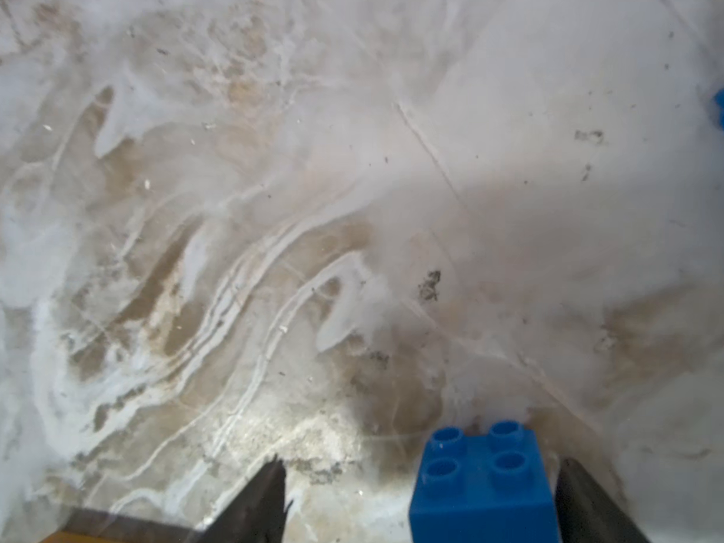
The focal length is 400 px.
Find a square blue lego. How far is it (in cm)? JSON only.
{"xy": [483, 509], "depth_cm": 8.0}
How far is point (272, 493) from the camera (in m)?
0.08
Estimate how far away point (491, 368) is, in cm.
11.4
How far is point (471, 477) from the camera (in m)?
0.09
